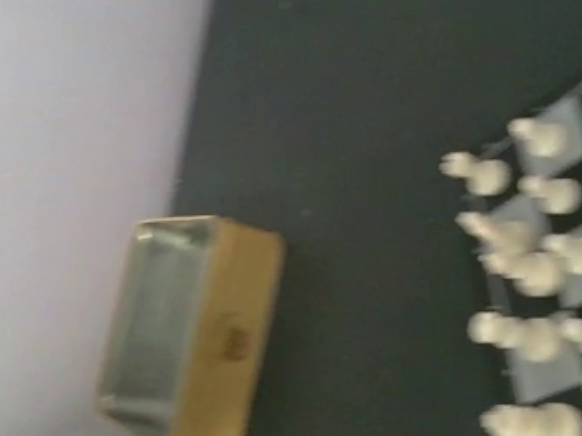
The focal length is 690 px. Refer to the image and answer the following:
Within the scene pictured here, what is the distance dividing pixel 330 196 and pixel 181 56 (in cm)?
44.2

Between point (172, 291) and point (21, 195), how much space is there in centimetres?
20.7

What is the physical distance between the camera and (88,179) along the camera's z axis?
77.3 centimetres

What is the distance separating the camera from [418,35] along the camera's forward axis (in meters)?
0.454

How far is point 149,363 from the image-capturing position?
0.645 m

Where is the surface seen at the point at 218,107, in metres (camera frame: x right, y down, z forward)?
(-0.074, -0.111, 0.711)

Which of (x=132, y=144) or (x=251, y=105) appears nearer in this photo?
(x=251, y=105)

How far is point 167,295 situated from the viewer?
660mm

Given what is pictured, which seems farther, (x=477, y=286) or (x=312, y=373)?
(x=312, y=373)

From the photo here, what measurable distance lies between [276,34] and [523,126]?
0.359m

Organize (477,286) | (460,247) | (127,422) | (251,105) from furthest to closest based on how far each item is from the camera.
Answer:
(251,105) > (127,422) > (460,247) > (477,286)

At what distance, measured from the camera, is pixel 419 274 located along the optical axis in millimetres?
388

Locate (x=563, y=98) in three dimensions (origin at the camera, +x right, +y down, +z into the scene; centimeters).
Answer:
(12.6, -5.5, 31.8)

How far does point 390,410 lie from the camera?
0.378 meters

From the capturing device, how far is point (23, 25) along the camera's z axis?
762mm

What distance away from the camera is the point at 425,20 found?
0.453m

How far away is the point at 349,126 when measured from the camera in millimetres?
494

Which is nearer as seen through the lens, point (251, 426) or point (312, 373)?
point (312, 373)

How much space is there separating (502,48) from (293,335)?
0.232 metres

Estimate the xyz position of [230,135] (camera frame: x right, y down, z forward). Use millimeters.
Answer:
(-58, -78, 667)

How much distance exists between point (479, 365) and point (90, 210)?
543 mm

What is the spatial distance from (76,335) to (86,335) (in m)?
0.011

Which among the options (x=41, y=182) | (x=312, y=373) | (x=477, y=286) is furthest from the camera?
(x=41, y=182)
